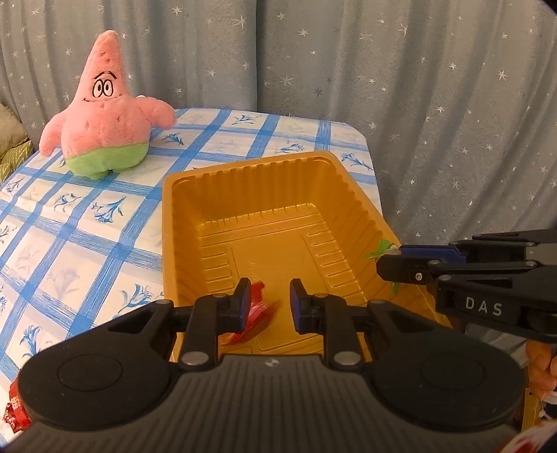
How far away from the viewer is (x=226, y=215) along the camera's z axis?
328mm

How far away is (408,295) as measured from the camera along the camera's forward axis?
0.668 ft

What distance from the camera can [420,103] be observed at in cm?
55.2

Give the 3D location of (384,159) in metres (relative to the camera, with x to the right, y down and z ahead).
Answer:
(0.333, -0.181, 0.698)

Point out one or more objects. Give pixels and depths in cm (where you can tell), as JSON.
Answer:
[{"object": "red snack packet", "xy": [256, 305]}, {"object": "orange plastic tray", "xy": [264, 181], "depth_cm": 31.9}, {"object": "pink starfish plush", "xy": [104, 132], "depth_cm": 31.3}]

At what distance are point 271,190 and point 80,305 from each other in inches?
10.99

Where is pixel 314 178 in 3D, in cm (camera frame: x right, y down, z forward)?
(5.6, -5.5, 33.6)

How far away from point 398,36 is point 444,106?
23.7 centimetres

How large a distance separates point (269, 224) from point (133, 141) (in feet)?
0.85

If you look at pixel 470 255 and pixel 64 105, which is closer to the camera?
pixel 470 255

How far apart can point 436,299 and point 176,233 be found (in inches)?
8.67

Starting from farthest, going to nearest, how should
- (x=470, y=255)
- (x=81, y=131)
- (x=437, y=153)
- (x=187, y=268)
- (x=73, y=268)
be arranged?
(x=437, y=153), (x=81, y=131), (x=73, y=268), (x=187, y=268), (x=470, y=255)

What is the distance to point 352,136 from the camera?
20.63 inches

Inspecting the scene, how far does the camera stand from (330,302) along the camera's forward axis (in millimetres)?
95

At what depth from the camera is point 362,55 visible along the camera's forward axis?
0.48 meters

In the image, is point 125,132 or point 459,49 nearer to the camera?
point 125,132

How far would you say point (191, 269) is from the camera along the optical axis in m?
0.24

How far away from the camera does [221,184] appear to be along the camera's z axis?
0.30m
